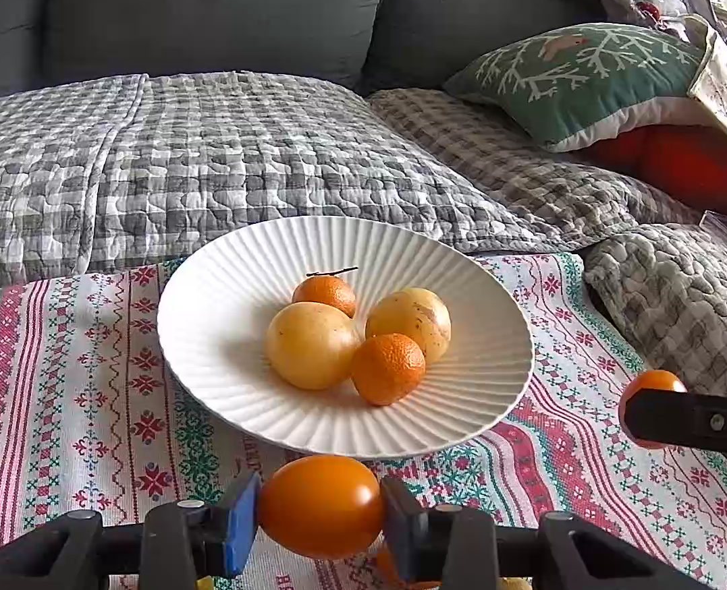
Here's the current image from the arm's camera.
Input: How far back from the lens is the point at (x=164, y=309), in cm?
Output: 25.9
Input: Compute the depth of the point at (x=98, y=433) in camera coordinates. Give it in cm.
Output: 22.2
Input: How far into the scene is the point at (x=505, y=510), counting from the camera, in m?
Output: 0.228
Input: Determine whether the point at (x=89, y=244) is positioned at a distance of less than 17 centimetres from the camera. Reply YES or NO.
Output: NO
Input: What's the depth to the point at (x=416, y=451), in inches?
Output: 8.1
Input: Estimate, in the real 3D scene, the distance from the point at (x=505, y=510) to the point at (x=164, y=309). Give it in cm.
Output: 20.9
